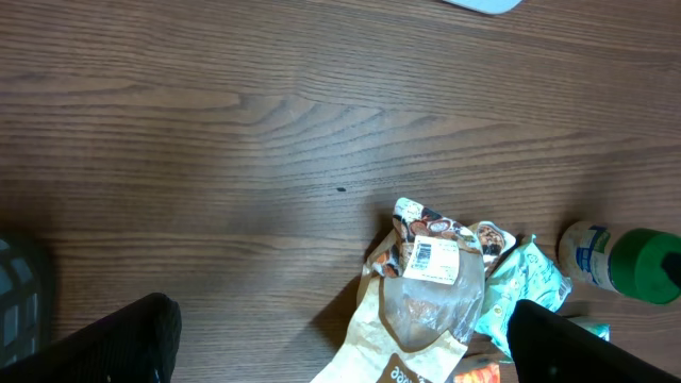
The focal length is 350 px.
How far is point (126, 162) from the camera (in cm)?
28.4
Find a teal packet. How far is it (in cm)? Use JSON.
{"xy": [528, 278], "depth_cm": 34.8}
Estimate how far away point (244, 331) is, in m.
0.313
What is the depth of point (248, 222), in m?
0.309
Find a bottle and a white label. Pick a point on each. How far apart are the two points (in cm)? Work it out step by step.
Bottle: pixel (620, 259), depth ≈ 31.2 cm
White label: pixel (433, 261), depth ≈ 29.1 cm
Offset across the image ≈ 17.7 cm
Depth offset = 31.2 − 29.1 = 2.1 cm
Total distance = √(offset across the image² + depth offset²) = √(17.7² + 2.1²) = 17.8 cm
